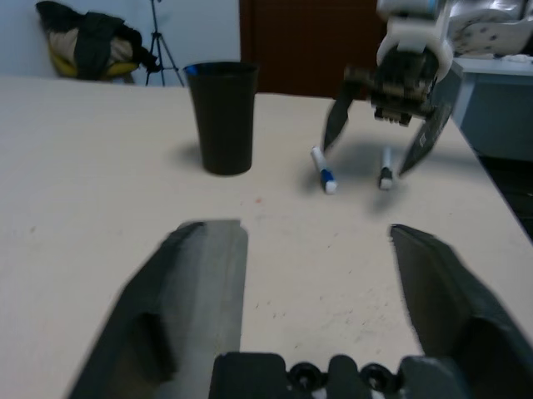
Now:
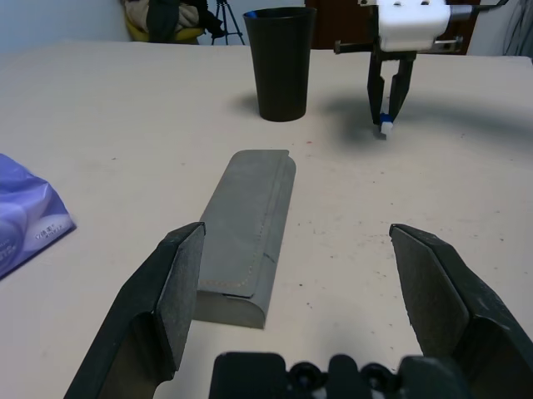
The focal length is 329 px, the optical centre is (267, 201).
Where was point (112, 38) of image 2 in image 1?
[33, 70]
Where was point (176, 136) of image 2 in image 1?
[111, 197]
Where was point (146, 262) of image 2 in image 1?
on the gripper
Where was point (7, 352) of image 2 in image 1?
out of view
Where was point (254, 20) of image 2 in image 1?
[196, 78]
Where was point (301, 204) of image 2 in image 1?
[257, 278]
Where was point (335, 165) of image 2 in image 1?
[288, 228]
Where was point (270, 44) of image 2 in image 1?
[213, 101]
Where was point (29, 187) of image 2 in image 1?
out of view
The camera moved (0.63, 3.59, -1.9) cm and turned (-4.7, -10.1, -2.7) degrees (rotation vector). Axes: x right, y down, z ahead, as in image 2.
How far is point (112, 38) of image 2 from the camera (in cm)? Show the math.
In image 1: (33, 70)
Lens distortion: small
With the camera's turn undone = (33, 70) rotated by (4.7, 10.1, 2.7) degrees = (111, 44)
Shift in y = 44 - 38 = 6 px, too small to triangulate
Depth by eye ≈ 155.8 cm
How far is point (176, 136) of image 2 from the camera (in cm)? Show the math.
In image 1: (111, 197)
Lens distortion: small
With the camera's turn undone = (111, 197) rotated by (4.7, 10.1, 2.7) degrees = (178, 165)
Shift in y = 165 - 136 = 29 px
Pixels from centre = 165 - 201 = -36 px
Depth = (focal length × move down - pixels from centre × move ahead) / shift = (329 × 3.59 - (-36) × (-1.9)) / 29 = (1181.11 - 68.4) / 29 = 1112.71 / 29 = 38.4 cm
